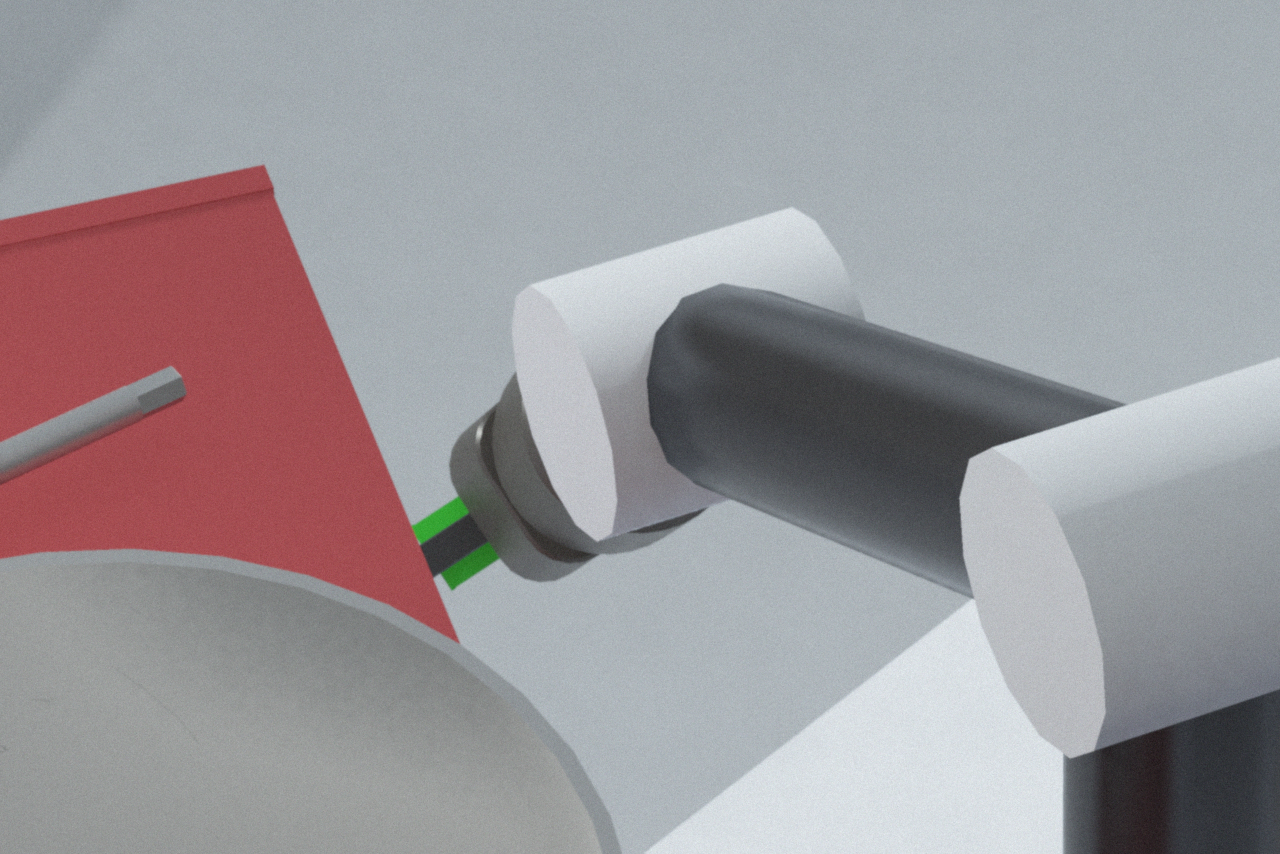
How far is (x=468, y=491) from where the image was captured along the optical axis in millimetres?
1640

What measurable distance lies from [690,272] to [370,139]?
1767mm

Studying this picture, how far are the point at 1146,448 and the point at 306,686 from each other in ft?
1.090

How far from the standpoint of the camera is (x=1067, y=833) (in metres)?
1.285

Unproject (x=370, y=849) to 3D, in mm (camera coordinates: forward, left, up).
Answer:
(949, 45, -71)

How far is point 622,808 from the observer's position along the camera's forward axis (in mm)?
2869

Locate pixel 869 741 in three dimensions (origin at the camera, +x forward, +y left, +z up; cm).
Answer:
(189.3, -7.7, -10.5)

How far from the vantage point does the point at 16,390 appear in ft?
3.566

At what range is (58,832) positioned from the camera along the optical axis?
960mm

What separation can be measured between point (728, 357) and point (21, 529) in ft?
1.296

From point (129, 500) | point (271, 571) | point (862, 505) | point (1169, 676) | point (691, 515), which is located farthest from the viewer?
point (691, 515)

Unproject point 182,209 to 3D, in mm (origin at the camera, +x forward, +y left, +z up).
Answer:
(1125, 91, 43)

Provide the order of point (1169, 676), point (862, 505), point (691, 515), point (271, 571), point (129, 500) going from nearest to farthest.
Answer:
point (271, 571)
point (129, 500)
point (1169, 676)
point (862, 505)
point (691, 515)

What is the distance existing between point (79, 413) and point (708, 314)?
42.0 centimetres

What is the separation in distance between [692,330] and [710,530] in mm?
1557

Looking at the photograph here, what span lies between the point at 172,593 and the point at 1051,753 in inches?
39.07

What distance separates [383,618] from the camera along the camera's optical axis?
910 millimetres

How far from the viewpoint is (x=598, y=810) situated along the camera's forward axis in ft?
2.888

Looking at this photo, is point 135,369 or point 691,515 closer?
point 135,369

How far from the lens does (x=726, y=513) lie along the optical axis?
9.915ft

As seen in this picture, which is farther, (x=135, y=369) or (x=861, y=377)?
(x=861, y=377)

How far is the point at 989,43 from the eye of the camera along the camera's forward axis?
10.834 ft

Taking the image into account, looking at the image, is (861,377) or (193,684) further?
(861,377)
